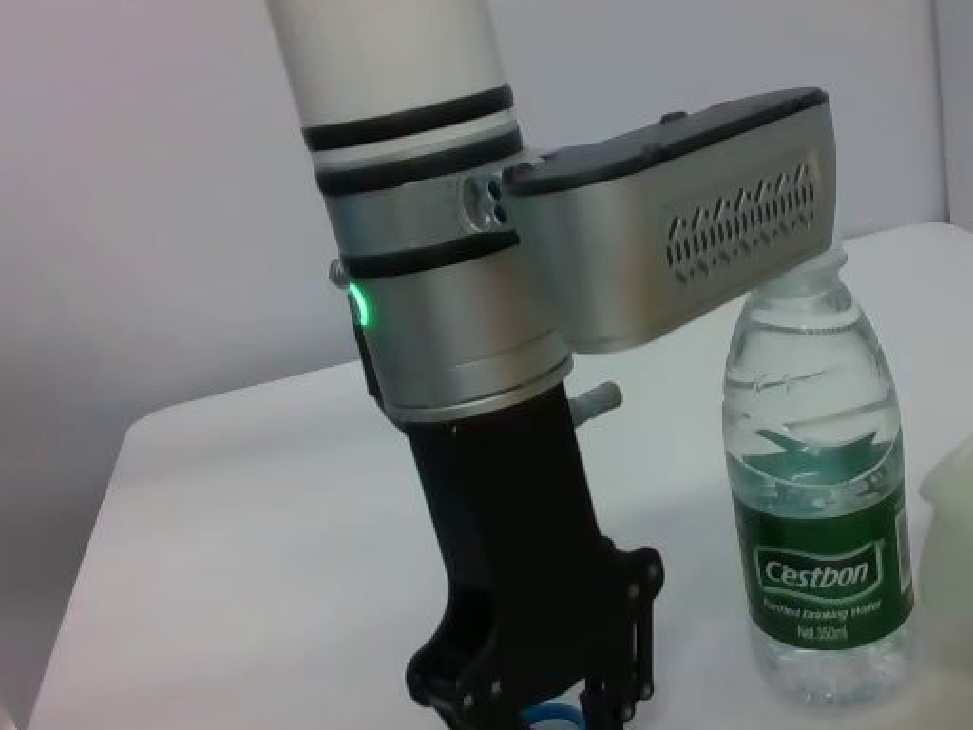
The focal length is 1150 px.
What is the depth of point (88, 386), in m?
0.782
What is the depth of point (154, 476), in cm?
67.8
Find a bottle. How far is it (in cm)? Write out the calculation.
Pixel: (812, 438)
Opposite edges: (732, 490), (902, 471)
Size in pixels = sqrt((902 - 732)^2 + (490 - 471)^2) = 171 px
True size: about 5.6 cm
Distance = focal length * true size / size in pixels = 1150 * 5.6 / 171 = 37.7 cm
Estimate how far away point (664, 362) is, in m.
0.711
